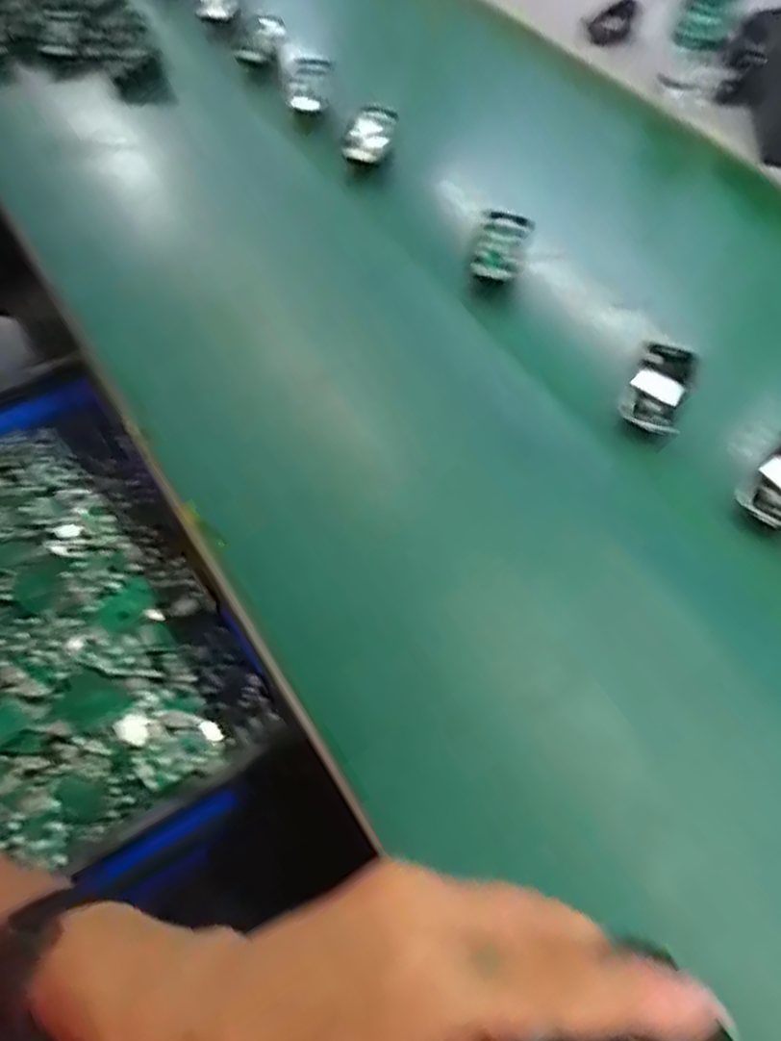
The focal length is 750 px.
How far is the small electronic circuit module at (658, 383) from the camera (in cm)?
57.2
